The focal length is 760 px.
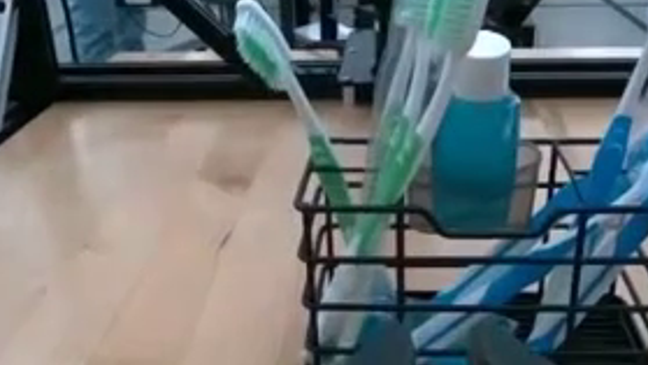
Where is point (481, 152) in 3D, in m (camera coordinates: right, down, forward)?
(0.067, -0.013, 0.315)

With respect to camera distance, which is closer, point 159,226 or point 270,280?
point 270,280

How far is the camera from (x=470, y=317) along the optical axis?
313 millimetres

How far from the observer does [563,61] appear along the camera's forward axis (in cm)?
77.4

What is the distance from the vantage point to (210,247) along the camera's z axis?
18.70 inches

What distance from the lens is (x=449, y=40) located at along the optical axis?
281mm

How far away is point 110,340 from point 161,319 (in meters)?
0.028

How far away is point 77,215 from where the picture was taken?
527 millimetres

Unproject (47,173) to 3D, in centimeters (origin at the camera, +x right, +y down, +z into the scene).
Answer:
(-21.3, -0.6, 60.1)

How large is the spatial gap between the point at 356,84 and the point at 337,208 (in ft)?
1.411

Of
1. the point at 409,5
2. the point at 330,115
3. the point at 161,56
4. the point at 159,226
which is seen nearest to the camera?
the point at 409,5

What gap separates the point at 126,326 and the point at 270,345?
80mm

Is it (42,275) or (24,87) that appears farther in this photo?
(24,87)

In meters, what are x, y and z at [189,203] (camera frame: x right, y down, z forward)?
(-0.094, 0.015, 0.538)

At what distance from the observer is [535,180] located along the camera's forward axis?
0.332 meters

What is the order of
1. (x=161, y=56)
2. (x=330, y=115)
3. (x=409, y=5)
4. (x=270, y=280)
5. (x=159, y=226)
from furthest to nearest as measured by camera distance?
(x=161, y=56) → (x=330, y=115) → (x=159, y=226) → (x=270, y=280) → (x=409, y=5)

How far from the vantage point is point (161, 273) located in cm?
45.0

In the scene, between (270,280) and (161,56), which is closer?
(270,280)

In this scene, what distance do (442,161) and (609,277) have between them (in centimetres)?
8.5

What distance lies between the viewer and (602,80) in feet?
2.374

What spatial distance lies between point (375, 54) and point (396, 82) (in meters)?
0.492

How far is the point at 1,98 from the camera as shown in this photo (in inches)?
27.31

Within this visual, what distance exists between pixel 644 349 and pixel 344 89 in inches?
17.94
